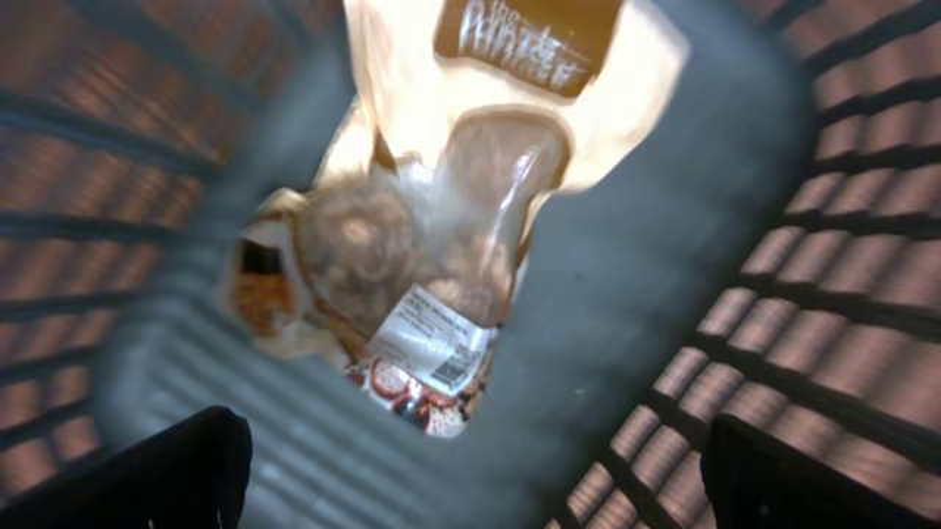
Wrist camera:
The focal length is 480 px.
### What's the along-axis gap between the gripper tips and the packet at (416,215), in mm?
About 132 millimeters.

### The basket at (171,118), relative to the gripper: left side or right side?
Left.

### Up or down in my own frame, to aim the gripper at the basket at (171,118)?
Up.

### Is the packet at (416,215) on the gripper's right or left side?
Left.

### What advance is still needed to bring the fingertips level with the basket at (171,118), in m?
About 0.112 meters.

